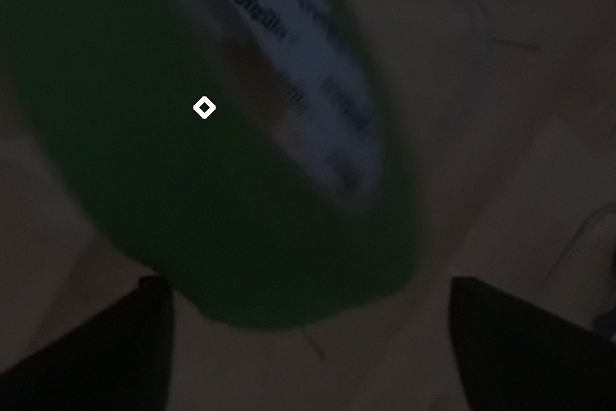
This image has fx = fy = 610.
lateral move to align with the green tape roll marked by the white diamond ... 19 mm to the left
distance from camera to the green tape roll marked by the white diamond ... 92 mm
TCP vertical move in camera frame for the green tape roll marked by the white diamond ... Up
